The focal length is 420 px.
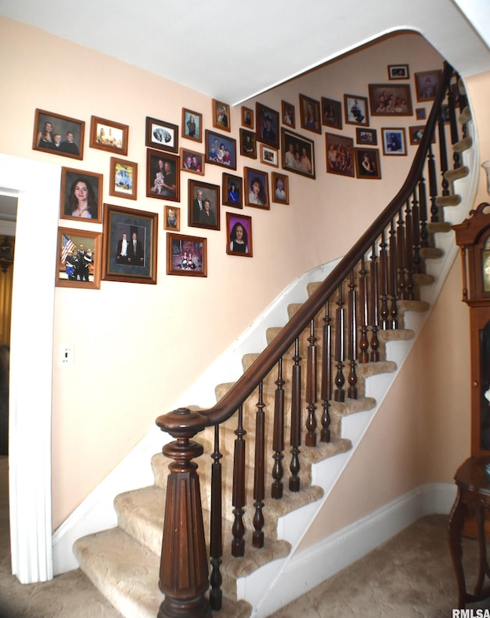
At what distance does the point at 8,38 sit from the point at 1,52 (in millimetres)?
88

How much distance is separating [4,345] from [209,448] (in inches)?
147

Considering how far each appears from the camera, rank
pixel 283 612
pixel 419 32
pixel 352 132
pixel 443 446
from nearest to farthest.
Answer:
1. pixel 283 612
2. pixel 419 32
3. pixel 443 446
4. pixel 352 132

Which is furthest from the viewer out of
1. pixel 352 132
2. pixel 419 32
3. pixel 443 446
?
pixel 352 132

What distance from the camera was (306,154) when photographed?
135 inches

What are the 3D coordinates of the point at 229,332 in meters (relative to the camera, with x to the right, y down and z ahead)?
(-0.11, 0.16, 2.86)

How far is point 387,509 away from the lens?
2.45 m

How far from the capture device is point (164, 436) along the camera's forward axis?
2.47 metres

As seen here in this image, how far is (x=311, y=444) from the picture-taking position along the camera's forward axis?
2035 mm

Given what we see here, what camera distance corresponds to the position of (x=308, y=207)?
343cm

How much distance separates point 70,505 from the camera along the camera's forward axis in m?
2.15

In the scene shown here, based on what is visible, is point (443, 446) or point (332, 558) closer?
point (332, 558)

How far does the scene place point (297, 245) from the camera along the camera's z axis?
3332 mm

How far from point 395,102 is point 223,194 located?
2175 millimetres

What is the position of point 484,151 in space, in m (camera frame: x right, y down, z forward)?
(1.42, -0.94, 2.47)

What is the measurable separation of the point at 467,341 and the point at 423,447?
76 centimetres

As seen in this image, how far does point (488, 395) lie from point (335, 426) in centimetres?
78

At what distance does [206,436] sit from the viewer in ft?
8.03

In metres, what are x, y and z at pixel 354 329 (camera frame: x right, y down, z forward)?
(0.61, 0.11, 2.31)

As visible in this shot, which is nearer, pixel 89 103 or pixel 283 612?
pixel 283 612

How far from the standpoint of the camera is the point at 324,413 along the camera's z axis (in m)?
2.09

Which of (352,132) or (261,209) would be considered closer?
(261,209)

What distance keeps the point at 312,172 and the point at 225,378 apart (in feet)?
6.15
